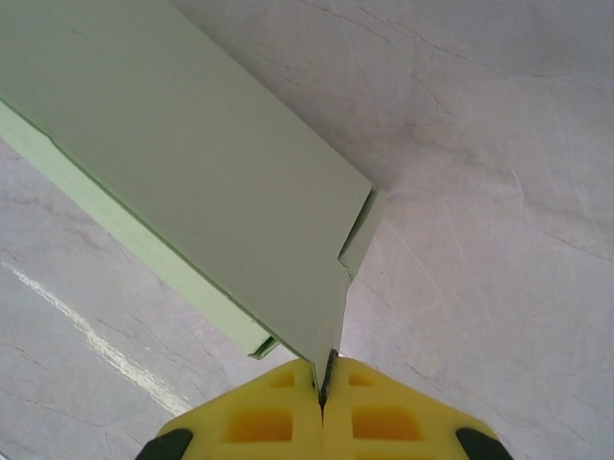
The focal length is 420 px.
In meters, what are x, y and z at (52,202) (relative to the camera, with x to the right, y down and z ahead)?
(-0.159, -0.017, 0.263)

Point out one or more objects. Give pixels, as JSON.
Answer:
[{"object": "paper box", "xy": [173, 150]}]

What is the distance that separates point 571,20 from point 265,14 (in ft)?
0.452

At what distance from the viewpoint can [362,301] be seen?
224 millimetres

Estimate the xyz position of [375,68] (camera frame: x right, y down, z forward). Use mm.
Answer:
(33, -77, 197)

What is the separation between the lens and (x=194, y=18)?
215mm

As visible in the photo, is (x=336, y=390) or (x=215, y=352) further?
(x=215, y=352)

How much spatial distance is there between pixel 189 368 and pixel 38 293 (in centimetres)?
11.6

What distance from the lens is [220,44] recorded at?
0.704 ft

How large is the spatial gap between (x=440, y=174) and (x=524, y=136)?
40 mm

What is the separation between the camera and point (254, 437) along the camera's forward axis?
72 mm

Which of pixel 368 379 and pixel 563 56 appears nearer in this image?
pixel 368 379

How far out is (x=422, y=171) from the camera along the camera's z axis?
0.662 ft

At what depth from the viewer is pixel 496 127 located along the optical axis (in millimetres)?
189

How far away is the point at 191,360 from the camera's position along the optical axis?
0.261 metres

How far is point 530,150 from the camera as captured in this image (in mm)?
187

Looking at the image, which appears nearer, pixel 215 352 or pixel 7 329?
pixel 215 352

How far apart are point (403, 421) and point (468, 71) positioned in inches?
6.58
